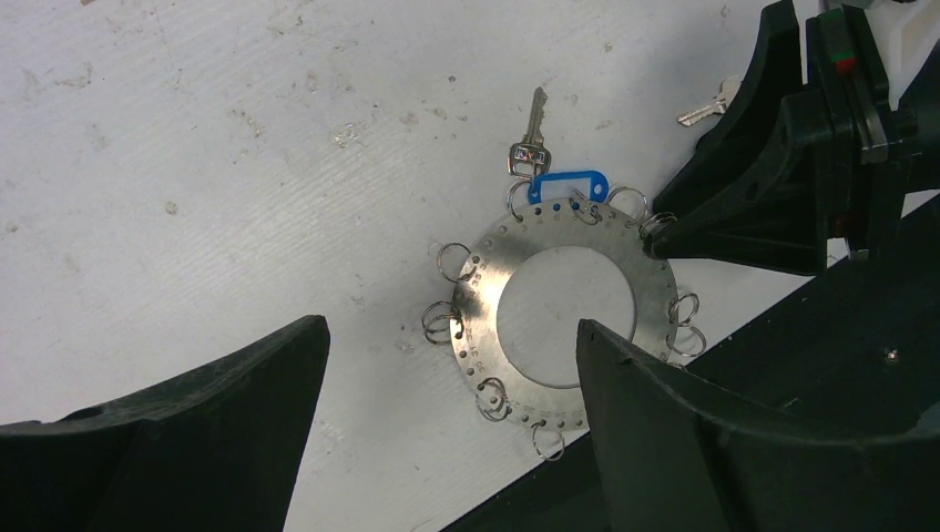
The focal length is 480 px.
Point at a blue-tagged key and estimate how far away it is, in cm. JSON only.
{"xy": [553, 185], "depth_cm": 27.9}
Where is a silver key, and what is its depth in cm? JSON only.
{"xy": [700, 111], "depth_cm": 28.9}
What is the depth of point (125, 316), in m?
0.25
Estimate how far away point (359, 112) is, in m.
0.26
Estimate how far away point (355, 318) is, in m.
0.27
